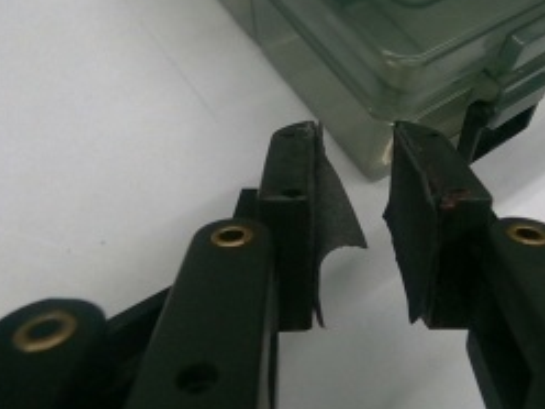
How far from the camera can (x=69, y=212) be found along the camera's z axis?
0.136 m

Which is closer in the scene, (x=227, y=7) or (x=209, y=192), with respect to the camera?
(x=209, y=192)

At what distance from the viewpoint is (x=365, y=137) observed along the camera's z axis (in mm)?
122

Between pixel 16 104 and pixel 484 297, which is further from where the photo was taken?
pixel 16 104

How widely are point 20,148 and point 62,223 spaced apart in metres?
0.029

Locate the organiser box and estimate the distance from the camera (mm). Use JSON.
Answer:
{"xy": [436, 29], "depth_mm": 97}

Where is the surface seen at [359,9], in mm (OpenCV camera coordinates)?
(19, -42, 100)

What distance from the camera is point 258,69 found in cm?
15.7

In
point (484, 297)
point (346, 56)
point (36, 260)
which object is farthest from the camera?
point (36, 260)

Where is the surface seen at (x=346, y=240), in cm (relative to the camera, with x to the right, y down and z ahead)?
(1.6, 0.8, 10.1)

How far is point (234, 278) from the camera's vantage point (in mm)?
68

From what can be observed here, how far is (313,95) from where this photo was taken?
0.140 metres

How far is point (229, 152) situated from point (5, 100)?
0.071 meters

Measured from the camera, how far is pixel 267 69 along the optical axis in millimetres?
157

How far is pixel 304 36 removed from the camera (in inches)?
4.60

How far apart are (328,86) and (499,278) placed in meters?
0.075

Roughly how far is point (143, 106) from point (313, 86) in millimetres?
53

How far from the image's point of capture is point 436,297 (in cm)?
8.2
